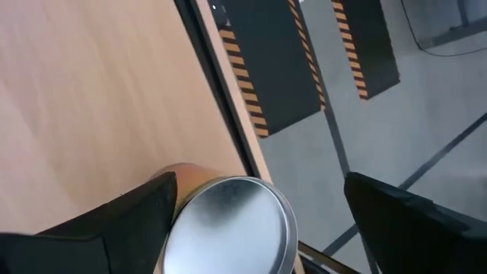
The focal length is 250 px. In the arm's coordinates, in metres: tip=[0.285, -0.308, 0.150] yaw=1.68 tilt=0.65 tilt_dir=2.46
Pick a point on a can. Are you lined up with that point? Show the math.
Can: at (228, 224)
Where the gripper would land if lowered vertically: (241, 176)
Offset right in the picture ≈ -0.006 m
Offset up in the picture ≈ -0.026 m
Picture right, in the arm's axes = (cos(yaw), sin(yaw)) = (cos(1.68), sin(1.68)) = (-0.109, 0.994)
Picture up, in the arm's axes = (-sin(yaw), cos(yaw)) = (-0.994, -0.109)
Move = offset right × picture right + offset up × picture up = -0.006 × (-0.109, 0.994) + (-0.026) × (-0.994, -0.109) = (0.026, -0.003) m
Goal = tip + move = (0.285, -0.308) + (0.026, -0.003) = (0.311, -0.311) m
Distance to move = √(0.026² + (-0.003)²) = 0.026 m
Lined up (within 0.02 m)? 0.026 ≥ 0.02, so no
